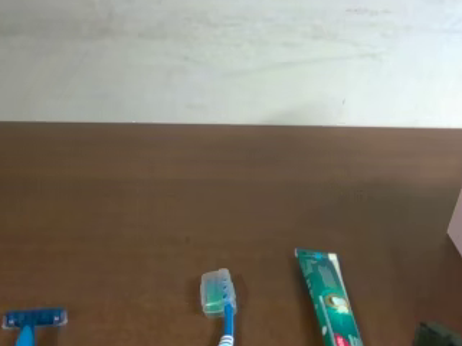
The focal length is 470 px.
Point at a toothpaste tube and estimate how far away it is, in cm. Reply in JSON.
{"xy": [320, 267], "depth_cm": 35.6}
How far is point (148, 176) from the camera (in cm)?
50.9
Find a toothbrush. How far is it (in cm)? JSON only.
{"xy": [218, 290], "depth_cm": 34.1}
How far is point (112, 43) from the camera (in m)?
0.589
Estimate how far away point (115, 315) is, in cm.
33.5
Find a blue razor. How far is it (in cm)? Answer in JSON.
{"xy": [26, 319], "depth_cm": 32.6}
